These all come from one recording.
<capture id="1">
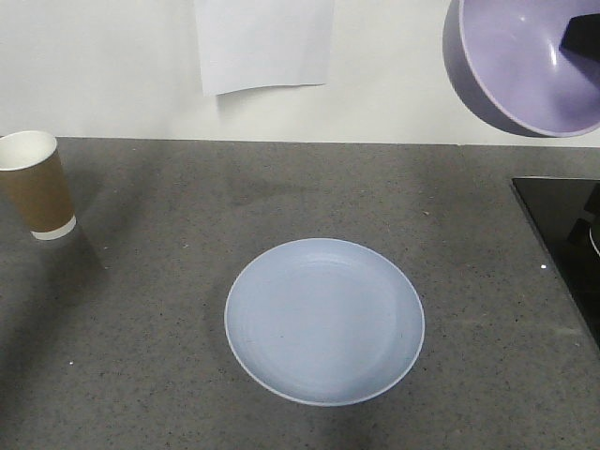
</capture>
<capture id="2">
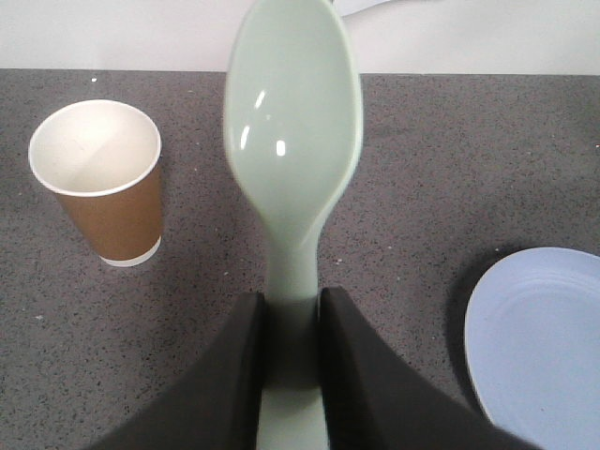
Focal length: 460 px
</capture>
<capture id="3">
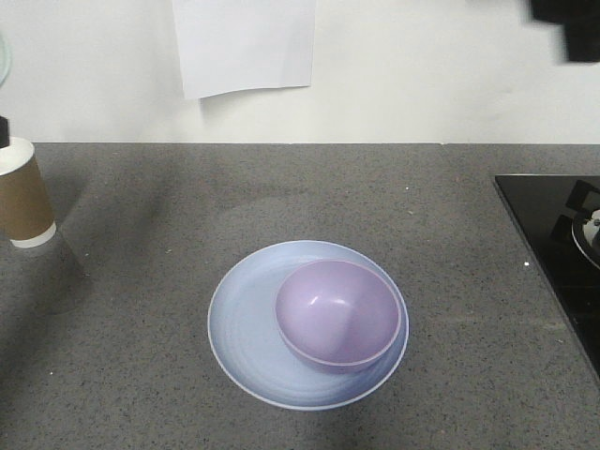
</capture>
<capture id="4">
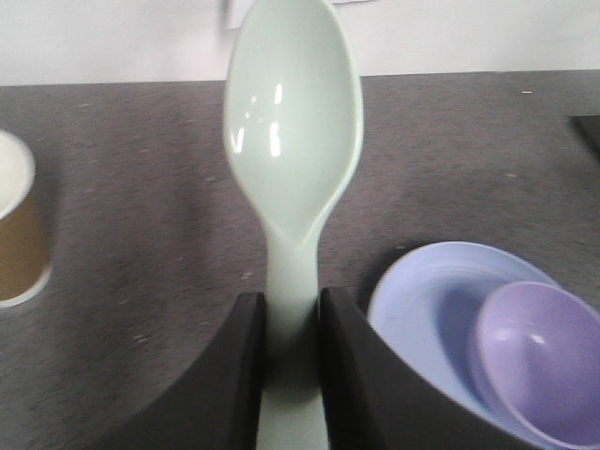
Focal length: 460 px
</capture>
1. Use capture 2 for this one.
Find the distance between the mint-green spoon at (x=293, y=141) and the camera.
About 127 mm from the camera.
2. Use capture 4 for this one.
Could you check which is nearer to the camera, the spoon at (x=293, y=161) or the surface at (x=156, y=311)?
The spoon at (x=293, y=161), I think.
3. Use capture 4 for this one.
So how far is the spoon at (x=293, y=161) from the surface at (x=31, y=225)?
My estimate is 293 mm.
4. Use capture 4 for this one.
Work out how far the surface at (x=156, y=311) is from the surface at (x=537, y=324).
approx 347 mm
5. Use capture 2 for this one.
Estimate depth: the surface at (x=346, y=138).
It's 121 mm away.
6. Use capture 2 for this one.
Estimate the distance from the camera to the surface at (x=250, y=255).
I'd say 441 mm.
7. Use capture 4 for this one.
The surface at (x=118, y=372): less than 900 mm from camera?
Yes.
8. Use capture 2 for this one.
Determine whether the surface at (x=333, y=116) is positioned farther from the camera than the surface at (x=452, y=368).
No.
